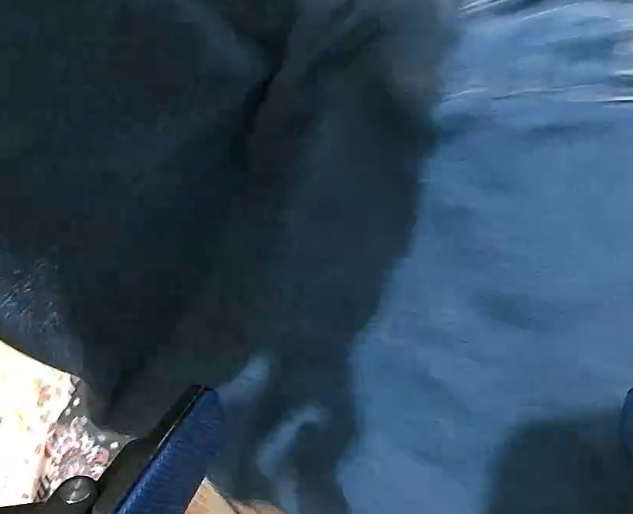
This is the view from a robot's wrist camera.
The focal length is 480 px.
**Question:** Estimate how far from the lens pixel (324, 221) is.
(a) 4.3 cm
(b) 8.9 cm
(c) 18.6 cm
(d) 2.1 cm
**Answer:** c

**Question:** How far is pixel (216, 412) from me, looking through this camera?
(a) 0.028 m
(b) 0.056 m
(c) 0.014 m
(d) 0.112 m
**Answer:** d

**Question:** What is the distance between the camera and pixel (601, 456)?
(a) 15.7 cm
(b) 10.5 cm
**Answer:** b

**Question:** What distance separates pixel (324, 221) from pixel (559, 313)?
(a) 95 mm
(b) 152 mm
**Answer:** a

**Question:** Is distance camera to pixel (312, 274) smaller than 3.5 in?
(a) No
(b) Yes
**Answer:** a

